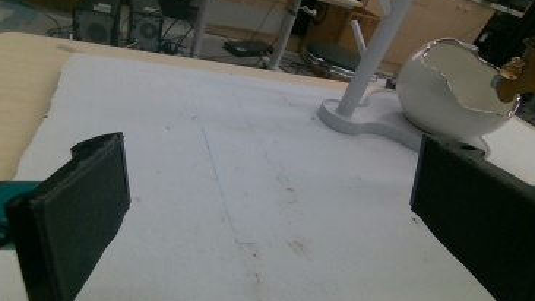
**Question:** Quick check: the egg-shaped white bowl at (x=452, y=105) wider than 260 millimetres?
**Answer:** no

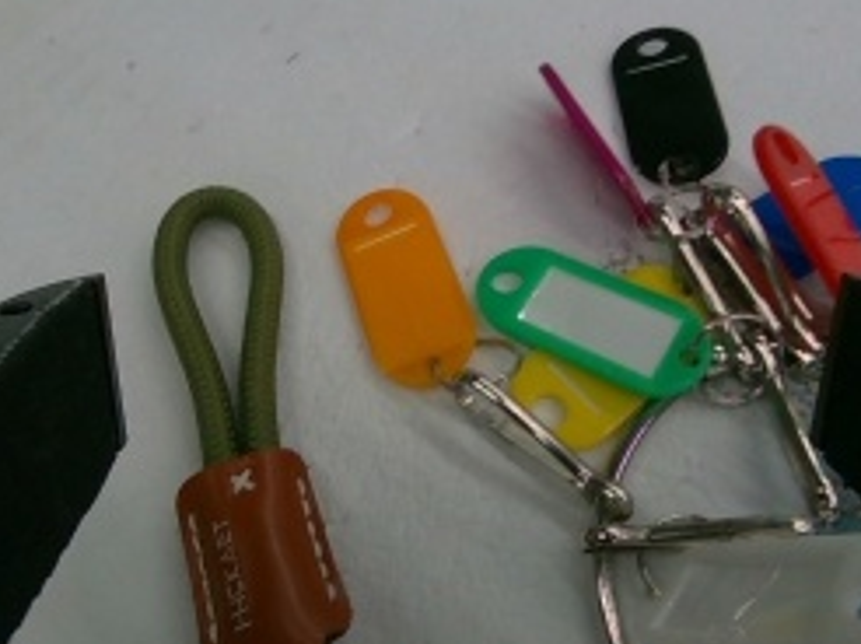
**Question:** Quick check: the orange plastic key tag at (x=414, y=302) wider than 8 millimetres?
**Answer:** yes

